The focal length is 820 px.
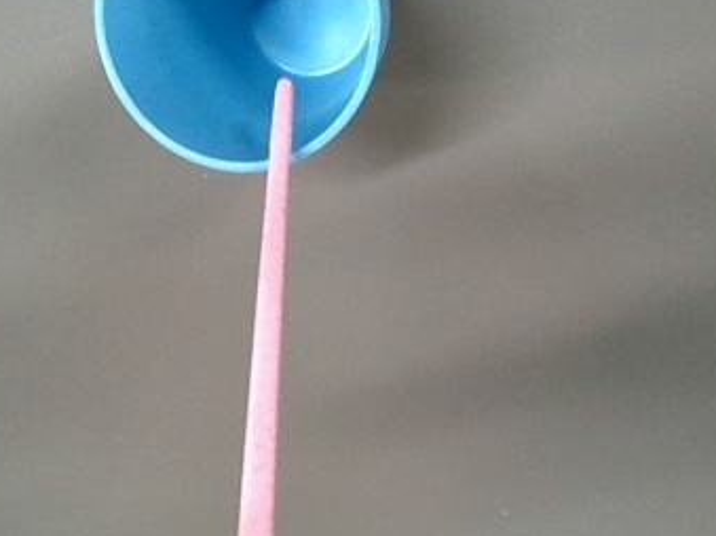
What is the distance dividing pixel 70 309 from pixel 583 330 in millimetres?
231

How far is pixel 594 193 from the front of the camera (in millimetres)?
326

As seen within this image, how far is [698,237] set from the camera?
32.6 cm

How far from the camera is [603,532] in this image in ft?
1.228

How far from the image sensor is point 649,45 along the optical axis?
1.003 ft

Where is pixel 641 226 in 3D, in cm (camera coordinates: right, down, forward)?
(11.0, -1.6, 32.8)

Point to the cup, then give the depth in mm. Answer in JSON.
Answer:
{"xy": [241, 15], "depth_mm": 313}

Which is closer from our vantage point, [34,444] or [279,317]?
[279,317]

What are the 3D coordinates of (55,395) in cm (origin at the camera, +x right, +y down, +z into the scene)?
(-15.0, 6.3, 39.4)

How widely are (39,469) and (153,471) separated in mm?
64

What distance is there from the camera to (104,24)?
0.230 m

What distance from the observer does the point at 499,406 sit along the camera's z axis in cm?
36.1

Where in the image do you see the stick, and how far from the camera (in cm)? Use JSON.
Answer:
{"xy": [267, 397], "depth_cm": 17.2}

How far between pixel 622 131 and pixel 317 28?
0.122 metres

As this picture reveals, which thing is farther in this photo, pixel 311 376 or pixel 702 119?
pixel 311 376

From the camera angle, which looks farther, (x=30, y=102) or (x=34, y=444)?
(x=34, y=444)

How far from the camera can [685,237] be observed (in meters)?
0.326

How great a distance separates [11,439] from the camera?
406 mm

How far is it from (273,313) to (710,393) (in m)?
0.232
